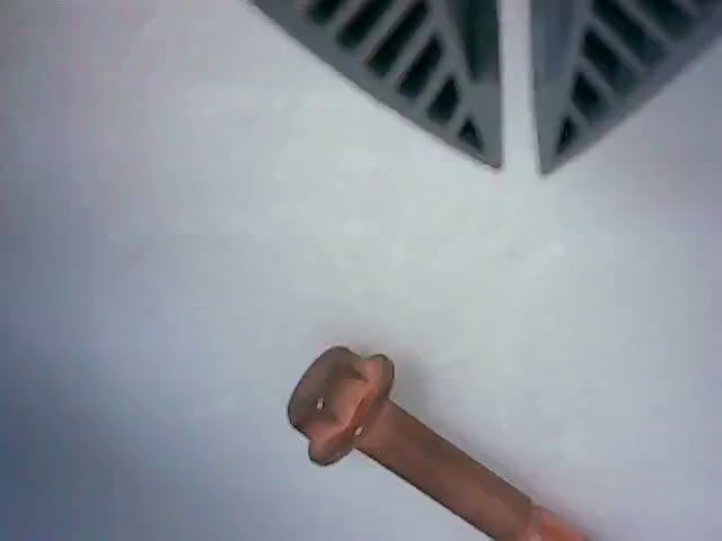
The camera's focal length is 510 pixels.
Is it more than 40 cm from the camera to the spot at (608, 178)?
no
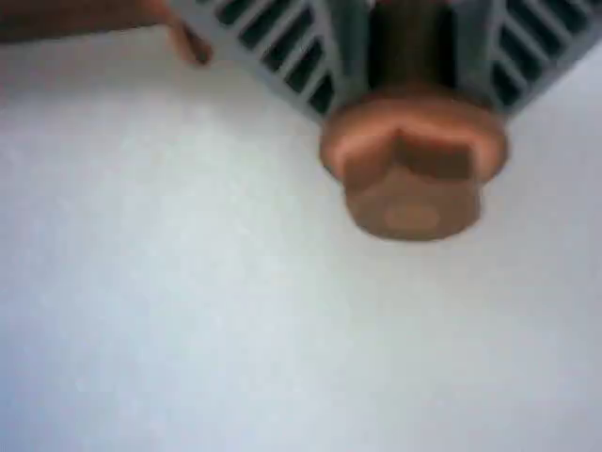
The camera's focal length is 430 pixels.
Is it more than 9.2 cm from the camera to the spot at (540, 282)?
yes
